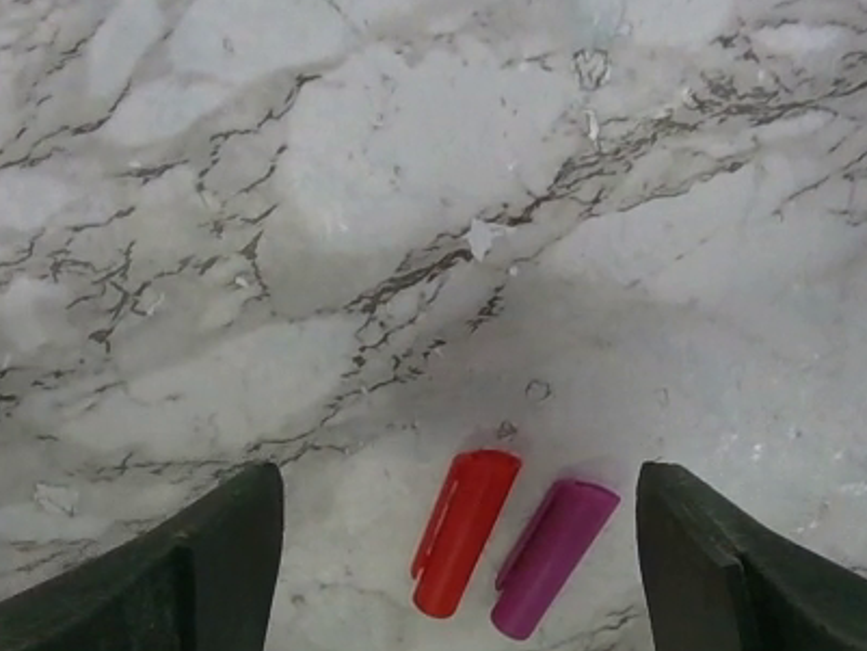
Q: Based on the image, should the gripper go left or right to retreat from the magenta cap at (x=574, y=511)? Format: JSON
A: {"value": "left"}
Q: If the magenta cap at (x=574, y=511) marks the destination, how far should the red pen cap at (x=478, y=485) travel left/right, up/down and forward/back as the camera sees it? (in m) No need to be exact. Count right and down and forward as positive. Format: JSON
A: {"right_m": 0.02, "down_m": 0.01, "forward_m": 0.00}
